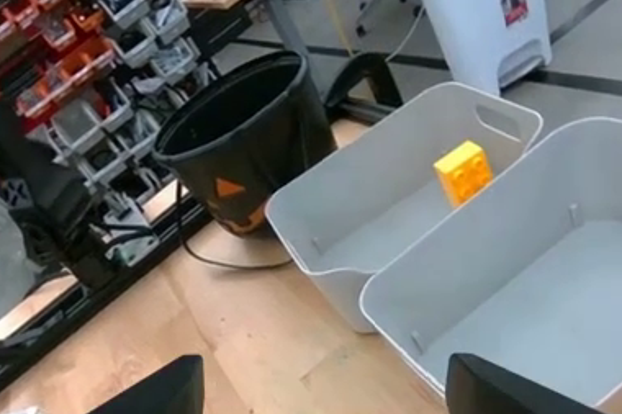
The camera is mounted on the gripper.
**Please report the left/right offset of the white bin at column 599, row 274 from the gripper. (in mm)**
202 to the right

**How much farther forward along the approach axis is the white bin at column 599, row 274 than the fingertips? (in mm) Leave out the unit.**
228

